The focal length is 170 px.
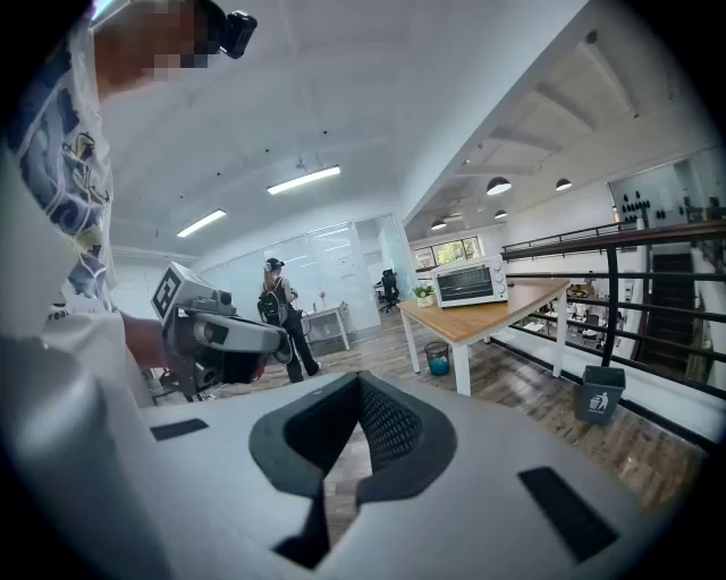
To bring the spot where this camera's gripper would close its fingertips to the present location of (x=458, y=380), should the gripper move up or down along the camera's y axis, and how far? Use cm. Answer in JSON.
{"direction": "down", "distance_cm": 39.5}

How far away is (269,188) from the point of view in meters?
2.592

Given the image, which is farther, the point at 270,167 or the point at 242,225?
the point at 242,225

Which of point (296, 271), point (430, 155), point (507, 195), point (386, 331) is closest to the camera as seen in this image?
point (430, 155)

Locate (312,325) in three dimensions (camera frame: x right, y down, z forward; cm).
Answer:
(-115.0, 85.7, 373.6)

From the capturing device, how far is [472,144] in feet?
4.289

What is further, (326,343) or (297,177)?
(326,343)

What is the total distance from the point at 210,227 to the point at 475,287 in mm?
5507

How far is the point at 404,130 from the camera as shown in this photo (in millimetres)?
2417

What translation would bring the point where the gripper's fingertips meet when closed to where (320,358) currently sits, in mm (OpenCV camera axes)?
(-752, 1200, 2748)

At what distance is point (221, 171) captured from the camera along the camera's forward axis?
2413 mm

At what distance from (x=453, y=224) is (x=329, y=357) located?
5662mm

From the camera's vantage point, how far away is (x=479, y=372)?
4.607 feet

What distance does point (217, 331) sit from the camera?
135 mm

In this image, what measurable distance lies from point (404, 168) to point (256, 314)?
4.659 meters

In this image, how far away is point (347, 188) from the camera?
144.01 inches

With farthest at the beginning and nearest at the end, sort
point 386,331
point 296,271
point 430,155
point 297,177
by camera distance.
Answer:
point 296,271, point 386,331, point 297,177, point 430,155

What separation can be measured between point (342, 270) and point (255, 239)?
225.1 cm

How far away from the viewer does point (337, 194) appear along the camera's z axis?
3.669 metres

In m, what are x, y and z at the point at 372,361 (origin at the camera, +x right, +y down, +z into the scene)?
(0.130, 1.048, 2.302)

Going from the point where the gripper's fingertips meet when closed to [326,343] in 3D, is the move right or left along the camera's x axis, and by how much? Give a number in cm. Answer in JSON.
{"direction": "left", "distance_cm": 79.5}

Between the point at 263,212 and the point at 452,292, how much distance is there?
4.307 metres

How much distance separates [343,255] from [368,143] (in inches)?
98.04

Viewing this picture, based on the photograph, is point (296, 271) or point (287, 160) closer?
point (287, 160)

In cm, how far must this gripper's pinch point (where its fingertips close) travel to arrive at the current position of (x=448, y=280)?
107.5

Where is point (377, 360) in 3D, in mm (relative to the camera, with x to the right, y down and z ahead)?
(193, 1025, 2288)

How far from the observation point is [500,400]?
990mm
